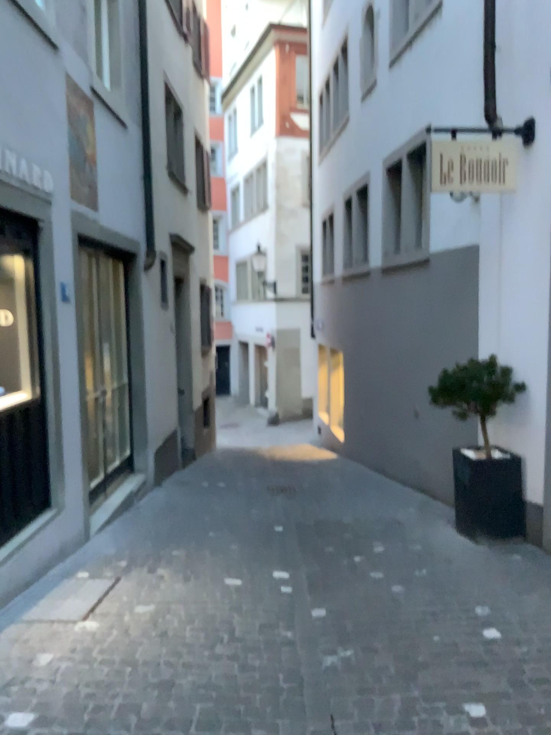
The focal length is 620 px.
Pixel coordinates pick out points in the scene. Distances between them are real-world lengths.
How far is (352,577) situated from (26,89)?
3916 mm

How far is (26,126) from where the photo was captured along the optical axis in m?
4.14

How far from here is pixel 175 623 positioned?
330cm

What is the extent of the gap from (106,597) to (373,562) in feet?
5.93

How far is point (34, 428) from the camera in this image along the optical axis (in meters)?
4.33

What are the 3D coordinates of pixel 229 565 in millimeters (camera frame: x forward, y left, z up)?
(4305, 310, -1430)

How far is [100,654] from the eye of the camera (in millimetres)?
2922

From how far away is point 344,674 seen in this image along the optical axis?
2.76 m

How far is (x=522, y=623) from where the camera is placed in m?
3.22

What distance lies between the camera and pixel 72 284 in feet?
15.7

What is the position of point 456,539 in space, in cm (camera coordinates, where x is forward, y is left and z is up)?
(474, -139, -138)

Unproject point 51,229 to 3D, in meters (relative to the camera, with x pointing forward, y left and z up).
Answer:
(4.47, 1.60, 0.93)

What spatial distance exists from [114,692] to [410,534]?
116 inches

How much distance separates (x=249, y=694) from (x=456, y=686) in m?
0.87

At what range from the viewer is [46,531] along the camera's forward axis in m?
4.33

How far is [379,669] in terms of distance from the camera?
2.80 m
